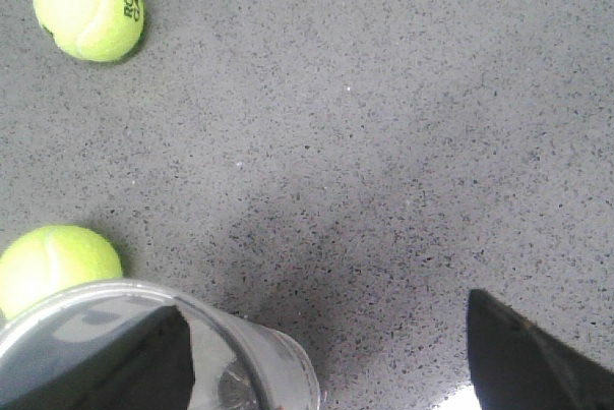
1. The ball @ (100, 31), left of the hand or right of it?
left
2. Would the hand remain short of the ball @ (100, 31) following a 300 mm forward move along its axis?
no
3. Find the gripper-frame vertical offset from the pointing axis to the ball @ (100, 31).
up: 74 mm
